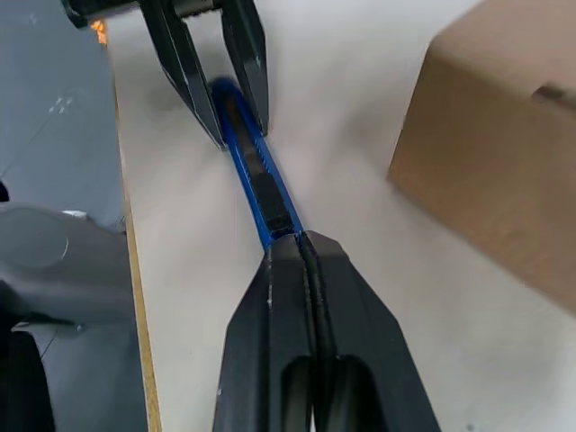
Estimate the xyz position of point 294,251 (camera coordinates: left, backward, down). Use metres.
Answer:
(-0.003, -0.081, 0.008)

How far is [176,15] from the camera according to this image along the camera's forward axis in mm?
145

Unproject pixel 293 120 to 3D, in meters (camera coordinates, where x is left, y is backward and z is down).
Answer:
(-0.005, -0.158, -0.042)

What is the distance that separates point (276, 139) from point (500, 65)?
0.090 metres

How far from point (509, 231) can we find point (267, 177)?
8.3 cm

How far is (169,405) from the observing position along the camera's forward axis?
0.106 meters

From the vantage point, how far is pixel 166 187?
0.147m

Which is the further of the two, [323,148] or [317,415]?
[323,148]

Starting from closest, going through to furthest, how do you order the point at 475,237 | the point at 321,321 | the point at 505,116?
the point at 321,321 → the point at 505,116 → the point at 475,237

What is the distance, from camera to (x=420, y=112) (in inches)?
4.02

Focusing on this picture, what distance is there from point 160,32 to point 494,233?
14.3cm

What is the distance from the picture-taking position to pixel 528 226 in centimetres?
10.0

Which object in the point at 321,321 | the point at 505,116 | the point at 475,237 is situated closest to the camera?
the point at 321,321

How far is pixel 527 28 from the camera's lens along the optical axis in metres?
0.086

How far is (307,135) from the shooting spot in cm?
15.3

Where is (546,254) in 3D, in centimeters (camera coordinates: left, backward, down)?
(-7.6, -10.2, 1.2)

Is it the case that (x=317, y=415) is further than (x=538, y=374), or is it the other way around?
(x=538, y=374)

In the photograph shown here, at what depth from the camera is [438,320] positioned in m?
0.110

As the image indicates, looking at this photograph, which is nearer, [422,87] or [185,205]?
[422,87]

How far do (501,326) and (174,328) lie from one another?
0.104 metres

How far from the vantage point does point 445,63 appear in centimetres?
8.8

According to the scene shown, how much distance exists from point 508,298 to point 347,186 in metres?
0.065

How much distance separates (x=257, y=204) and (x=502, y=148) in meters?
0.078
